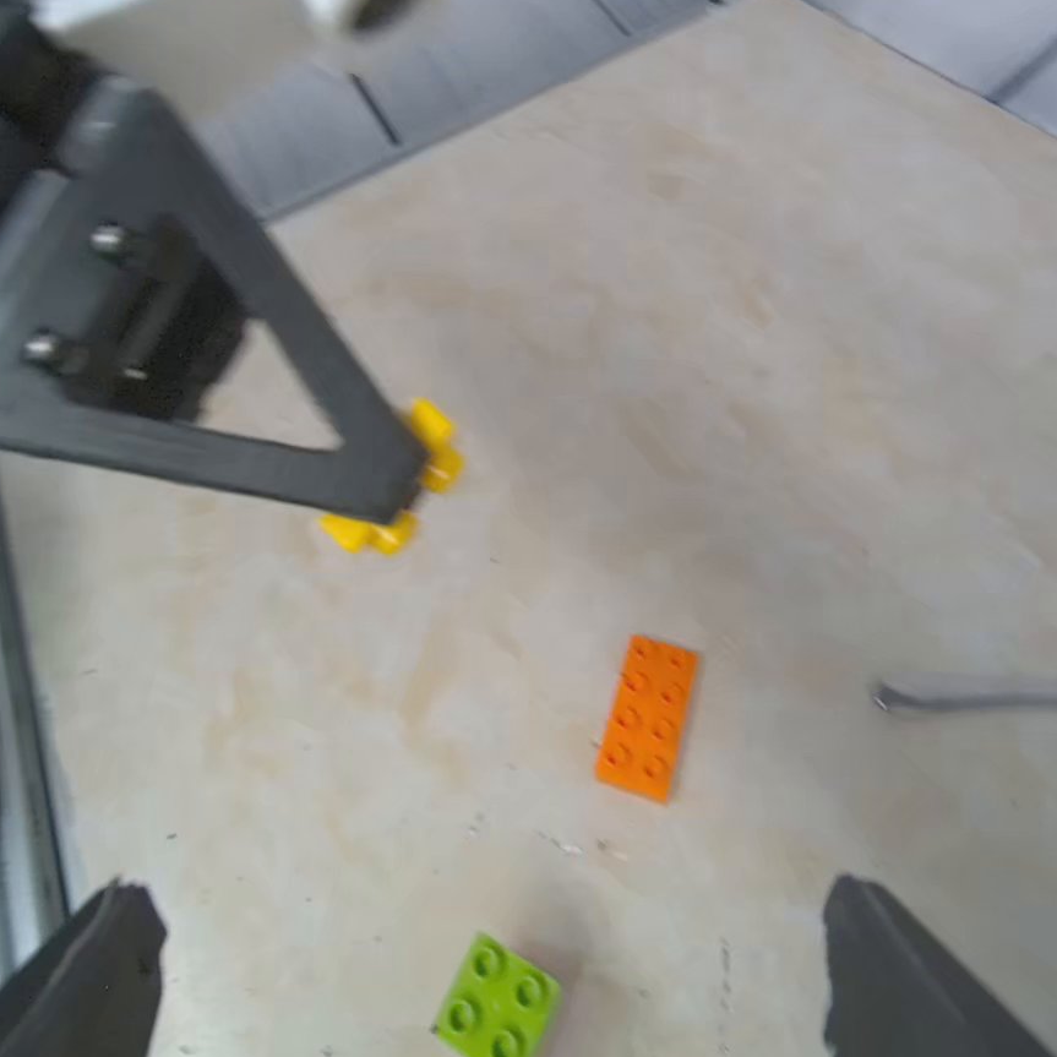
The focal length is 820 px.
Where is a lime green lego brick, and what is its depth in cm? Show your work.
Position in the image: (497, 1012)
Edges: (452, 987), (545, 1037)
Size in pixels = √((545 − 452)² + (1037 − 987)²) = 106 px
True size ≈ 3.2 cm
Distance = focal length × true size / size in pixels = 820 × 3.2 / 106 = 24.8 cm
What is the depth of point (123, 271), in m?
0.147
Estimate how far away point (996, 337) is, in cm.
45.3
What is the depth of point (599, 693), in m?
0.376
